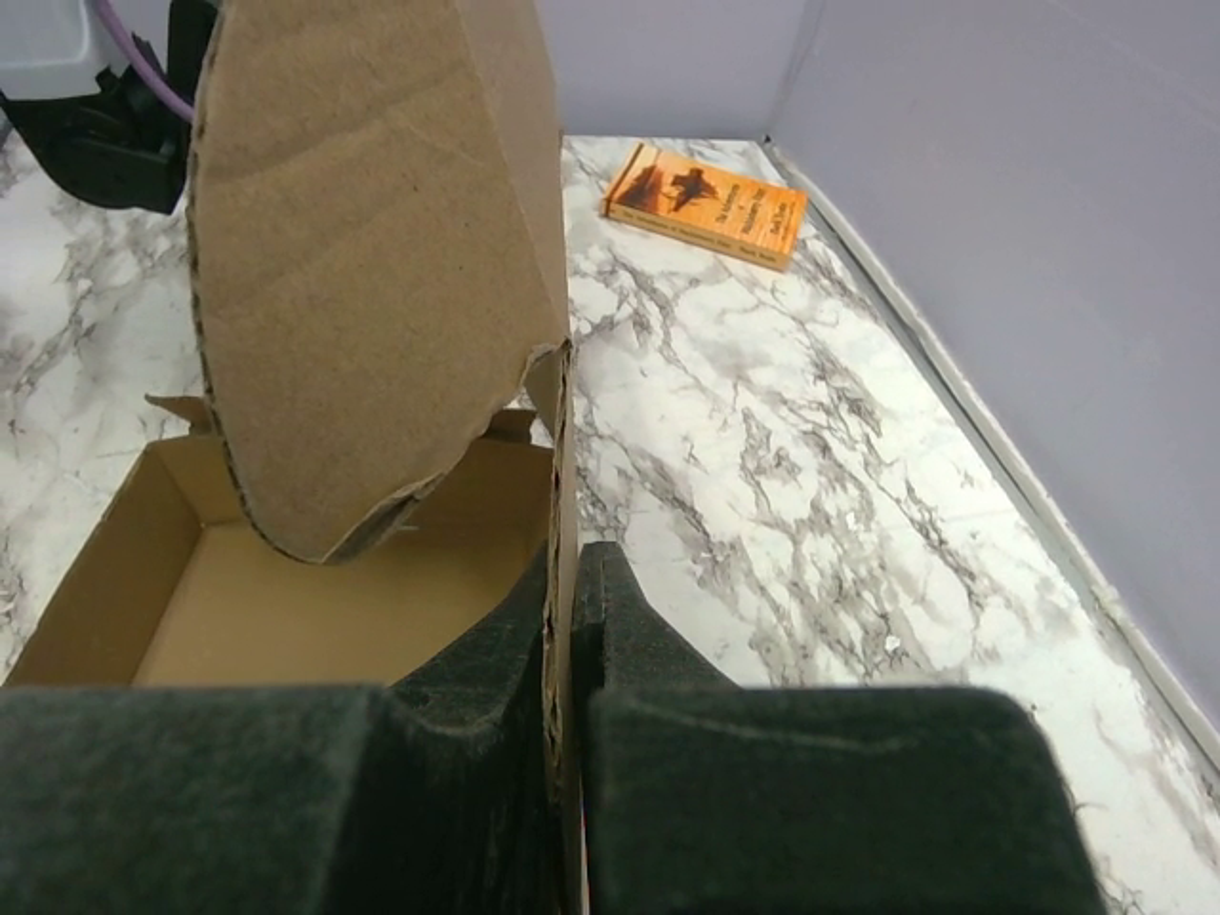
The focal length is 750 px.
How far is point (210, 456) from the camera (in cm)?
36.9
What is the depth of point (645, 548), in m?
0.450
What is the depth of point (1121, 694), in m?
0.434
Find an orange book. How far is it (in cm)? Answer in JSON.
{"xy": [671, 195], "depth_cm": 68.6}
